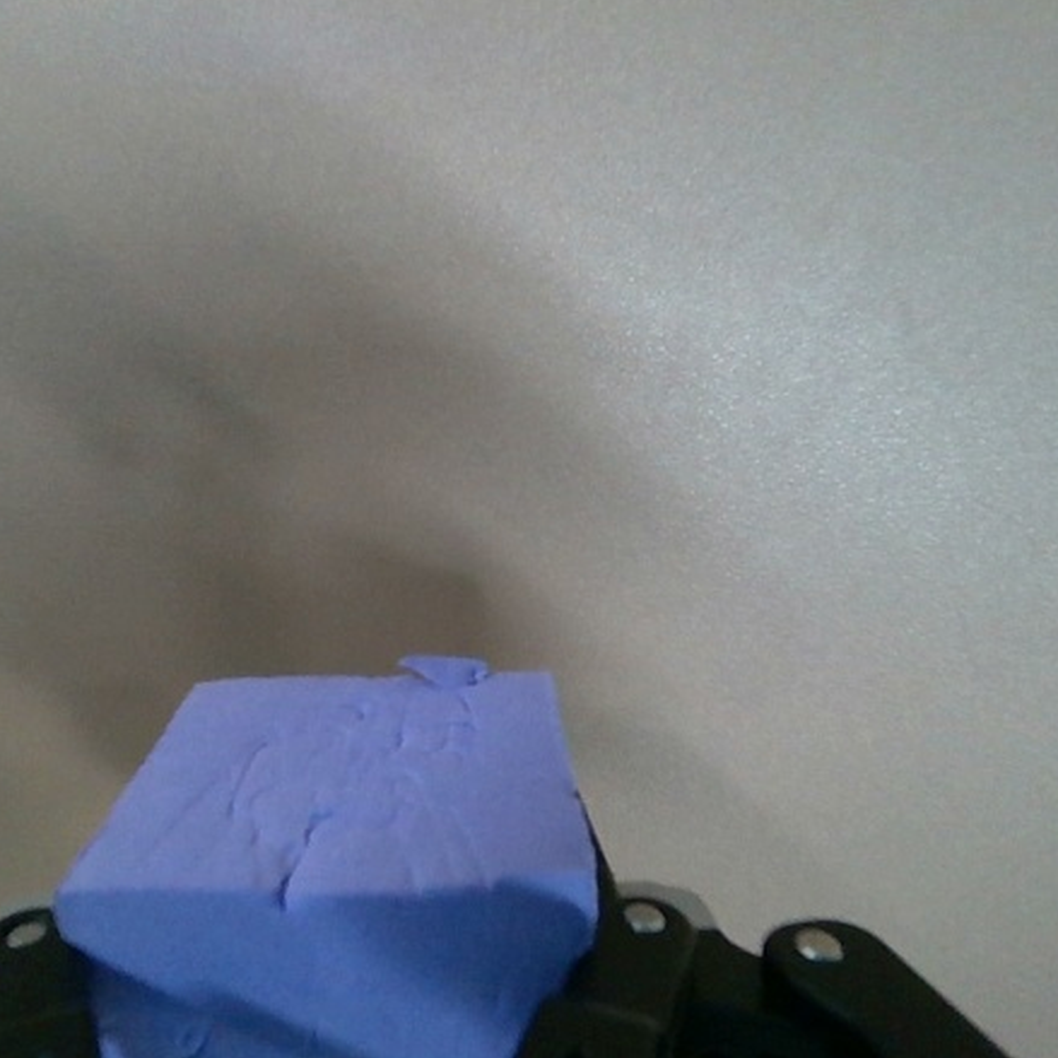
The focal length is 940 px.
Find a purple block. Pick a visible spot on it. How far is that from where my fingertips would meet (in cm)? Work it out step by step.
Where the fingertips would meet: pixel (368, 825), depth: about 16.4 cm
Purple block: pixel (341, 868), depth: about 10.4 cm
Forward = object depth - fingertip depth = 10.4 - 16.4 = -6.0 cm
Right of the fingertips: about 0.1 cm
Down from the fingertips: about -1.7 cm
Straight-line distance = sqrt(forward^2 + right^2 + down^2) = sqrt((-6.0)^2 + 0.1^2 + (-1.7)^2) = 6.2 cm
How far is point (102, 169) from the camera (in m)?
0.19
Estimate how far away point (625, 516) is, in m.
0.19
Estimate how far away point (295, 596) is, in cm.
20.6
